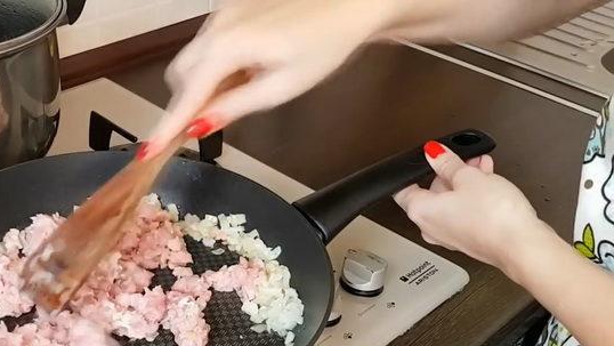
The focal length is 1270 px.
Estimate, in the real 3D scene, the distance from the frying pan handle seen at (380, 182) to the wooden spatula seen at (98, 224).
Best guess: 20.2 cm.

